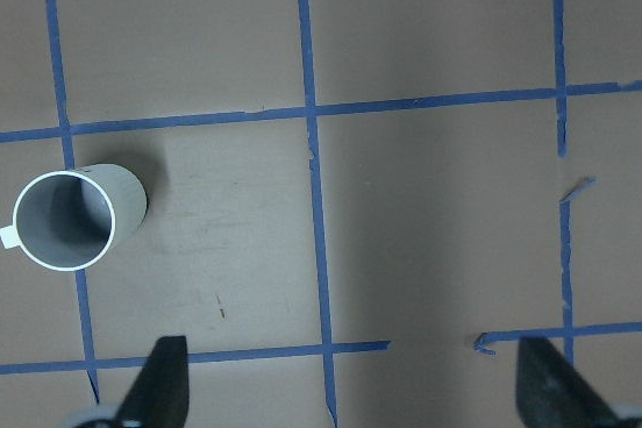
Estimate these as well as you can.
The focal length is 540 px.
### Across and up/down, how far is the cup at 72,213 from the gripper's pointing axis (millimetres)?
It's 240 mm left and 36 mm down.

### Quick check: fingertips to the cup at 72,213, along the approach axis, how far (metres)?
0.361 m forward.

